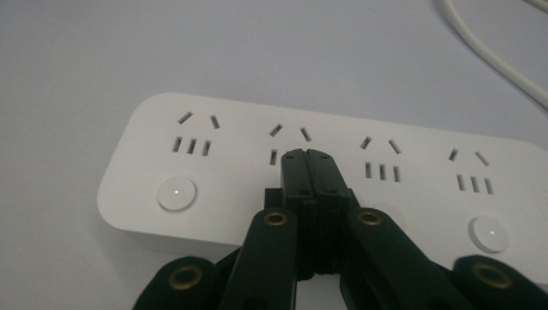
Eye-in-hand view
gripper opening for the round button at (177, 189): 14 millimeters
